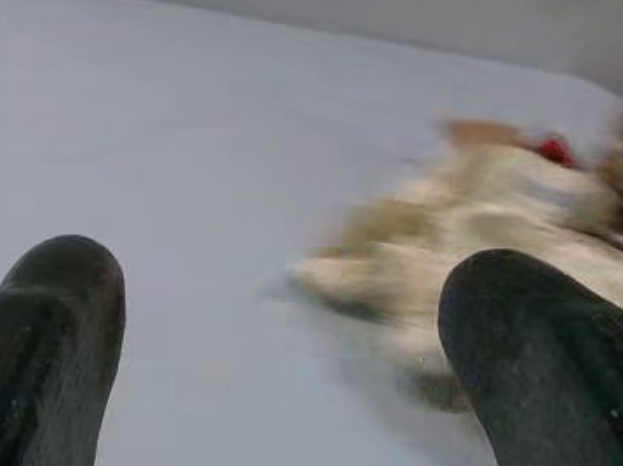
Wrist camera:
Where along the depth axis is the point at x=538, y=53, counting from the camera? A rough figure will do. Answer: Roughly 39 inches.
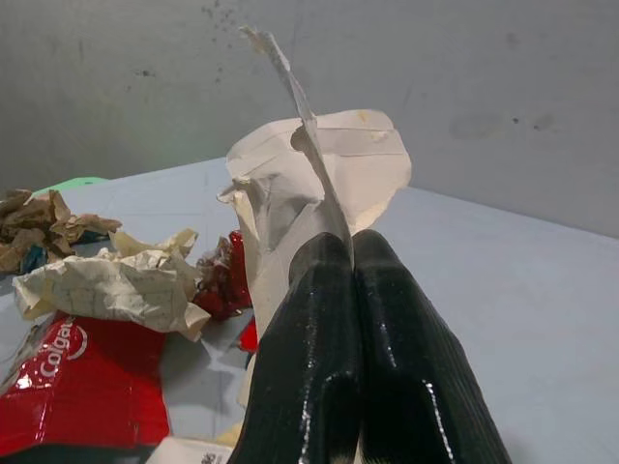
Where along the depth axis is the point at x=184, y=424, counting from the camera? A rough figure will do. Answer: Roughly 8 inches.
